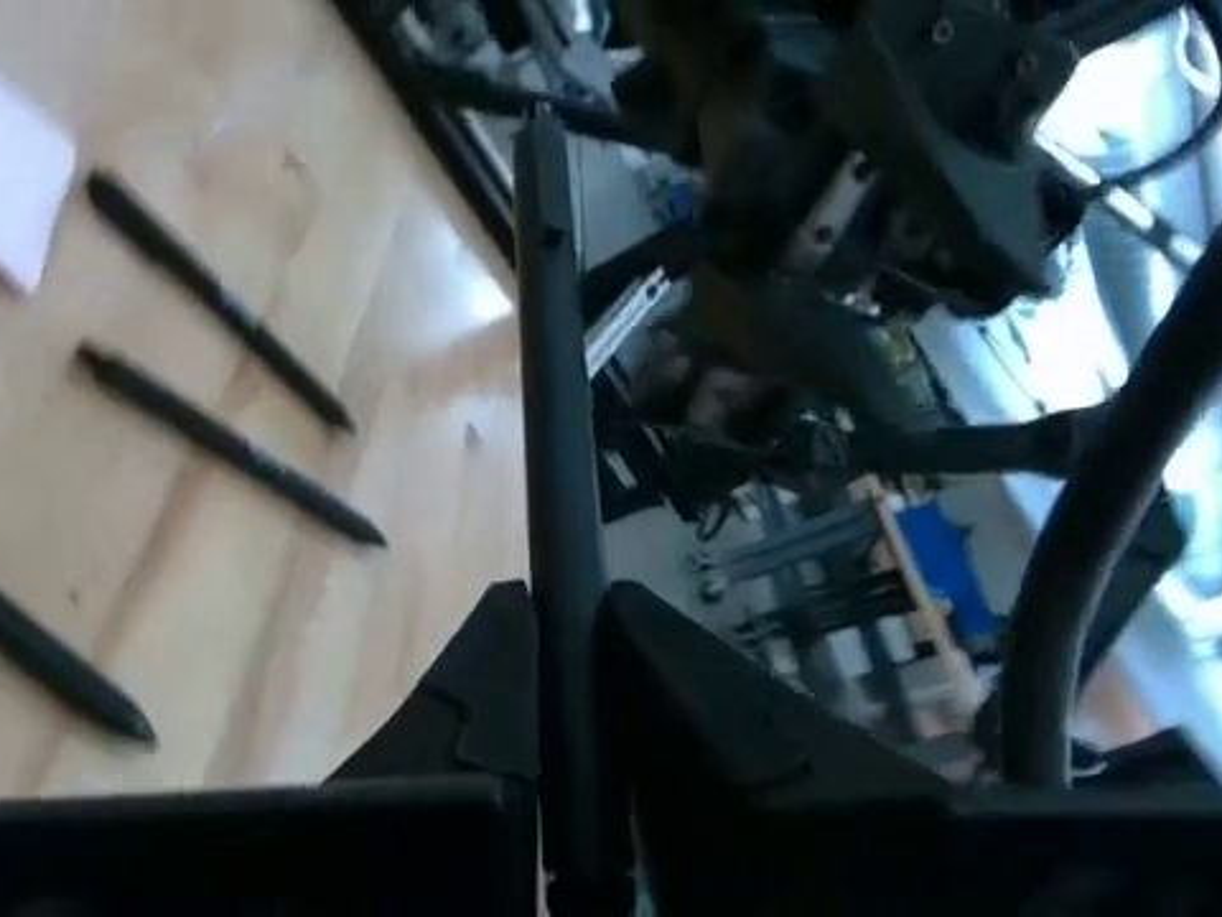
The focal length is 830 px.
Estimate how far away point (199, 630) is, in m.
0.248
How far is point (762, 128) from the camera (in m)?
0.233
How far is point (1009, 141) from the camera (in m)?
0.204
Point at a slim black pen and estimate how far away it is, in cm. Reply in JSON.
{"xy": [113, 199], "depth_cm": 28.5}
